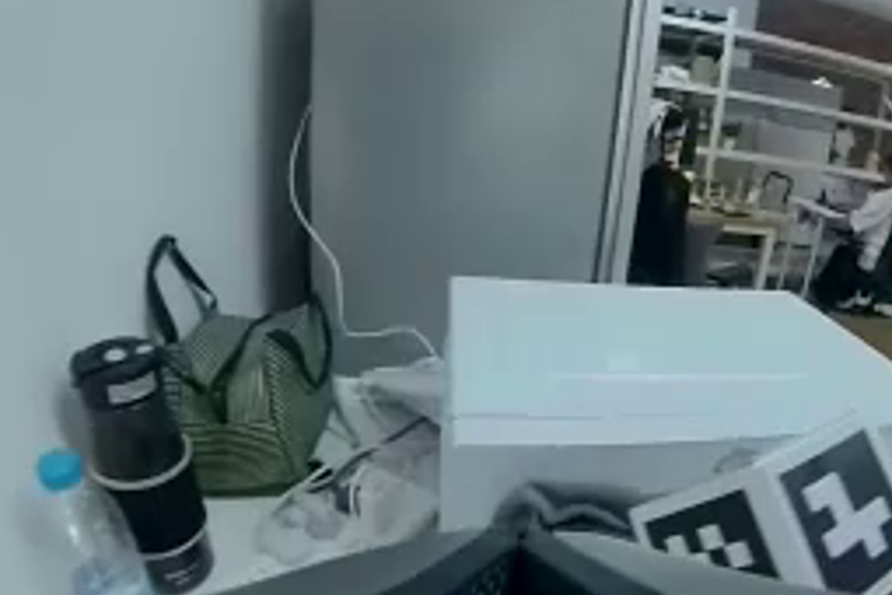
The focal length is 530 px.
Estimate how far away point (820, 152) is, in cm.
351.5
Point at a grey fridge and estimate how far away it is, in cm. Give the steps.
Pixel: (477, 50)
Endpoints: (312, 113), (642, 153)
Size in pixels = √((642 - 312)² + (153 - 113)²) = 332 px
Physical size ≈ 53.9 cm
Distance = focal length × physical size / size in pixels = 530 × 53.9 / 332 = 86.0 cm
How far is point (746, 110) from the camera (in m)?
3.493
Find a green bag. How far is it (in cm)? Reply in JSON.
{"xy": [243, 386], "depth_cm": 51.0}
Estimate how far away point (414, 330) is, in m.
0.851
